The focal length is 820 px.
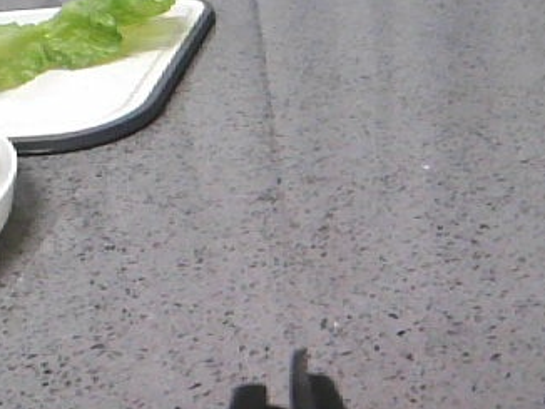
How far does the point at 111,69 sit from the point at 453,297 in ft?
0.925

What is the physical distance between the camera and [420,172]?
0.329 metres

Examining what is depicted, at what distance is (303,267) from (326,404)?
0.174m

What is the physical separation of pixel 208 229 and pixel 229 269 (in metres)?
0.030

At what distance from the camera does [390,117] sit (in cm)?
38.1

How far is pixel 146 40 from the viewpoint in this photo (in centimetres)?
51.0

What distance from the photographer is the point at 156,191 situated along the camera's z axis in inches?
13.43

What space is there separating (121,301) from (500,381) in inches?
4.90

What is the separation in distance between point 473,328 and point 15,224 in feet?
0.610

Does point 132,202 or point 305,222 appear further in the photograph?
point 132,202

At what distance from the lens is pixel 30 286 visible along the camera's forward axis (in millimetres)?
288

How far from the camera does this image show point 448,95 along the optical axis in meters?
0.395

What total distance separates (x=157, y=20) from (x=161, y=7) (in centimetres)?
3.7

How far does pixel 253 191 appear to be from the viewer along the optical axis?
331 mm

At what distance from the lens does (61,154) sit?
1.273ft

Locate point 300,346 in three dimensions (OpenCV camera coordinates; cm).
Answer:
(0.8, 4.2, 24.2)

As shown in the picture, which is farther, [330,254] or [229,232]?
[229,232]

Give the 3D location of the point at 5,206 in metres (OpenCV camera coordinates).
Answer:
(-0.100, 0.001, 0.309)

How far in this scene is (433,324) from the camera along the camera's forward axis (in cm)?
24.3

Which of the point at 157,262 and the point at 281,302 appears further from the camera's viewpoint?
the point at 157,262

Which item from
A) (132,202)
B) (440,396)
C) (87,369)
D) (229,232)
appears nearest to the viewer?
(440,396)

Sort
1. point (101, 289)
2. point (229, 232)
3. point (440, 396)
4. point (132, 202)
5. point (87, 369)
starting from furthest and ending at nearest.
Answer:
1. point (132, 202)
2. point (229, 232)
3. point (101, 289)
4. point (87, 369)
5. point (440, 396)

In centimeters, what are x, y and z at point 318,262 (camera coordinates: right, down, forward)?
(1.6, 2.0, 28.0)
